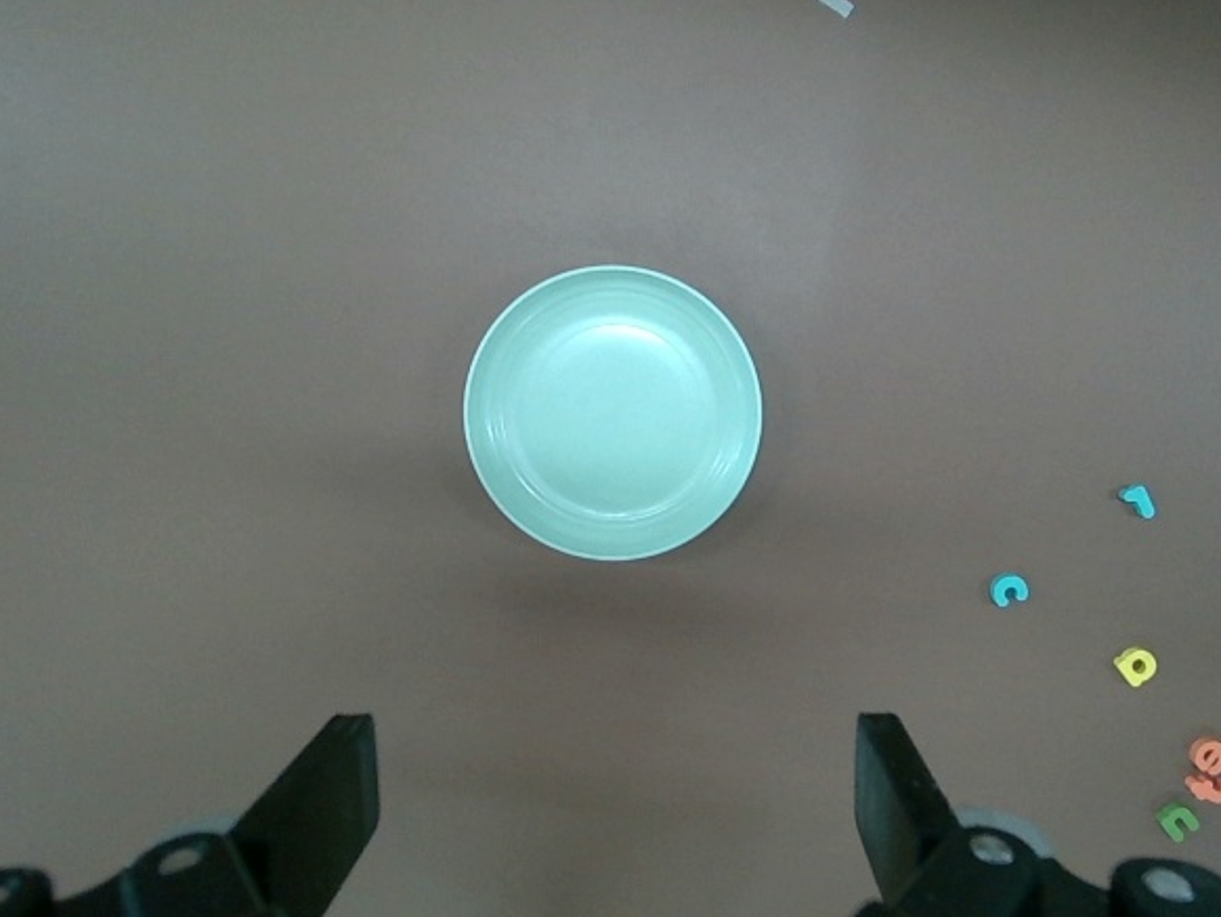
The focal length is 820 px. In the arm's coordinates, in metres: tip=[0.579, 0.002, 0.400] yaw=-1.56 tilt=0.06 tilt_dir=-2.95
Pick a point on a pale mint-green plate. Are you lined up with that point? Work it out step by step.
Pale mint-green plate: at (613, 391)
Where the gripper would land: (648, 427)
Gap right in the image ≈ -0.024 m
Gap up in the image ≈ 0.024 m
Image right, in the arm's axes = (cos(yaw), sin(yaw)) = (cos(-1.56), sin(-1.56)) = (0.011, -1.000)
Image up, in the arm's axes = (-sin(yaw), cos(yaw)) = (1.000, 0.011)
Move = gap right × image right + gap up × image up = -0.024 × (0.011, -1.000) + 0.024 × (1.000, 0.011) = (0.024, 0.024) m
Goal = tip + move = (0.579, 0.002) + (0.024, 0.024) = (0.603, 0.026) m
Distance to move = √(0.024² + 0.024²) = 0.034 m
Lined up (within 0.02 m)? 0.034 ≥ 0.02, so no
